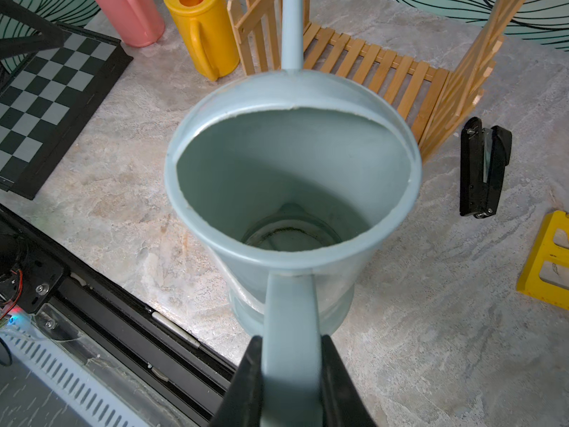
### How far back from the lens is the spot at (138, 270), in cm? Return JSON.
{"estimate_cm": 36.4}

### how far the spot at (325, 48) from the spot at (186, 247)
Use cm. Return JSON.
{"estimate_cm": 41.3}

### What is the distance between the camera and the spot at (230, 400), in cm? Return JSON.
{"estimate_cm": 6.5}

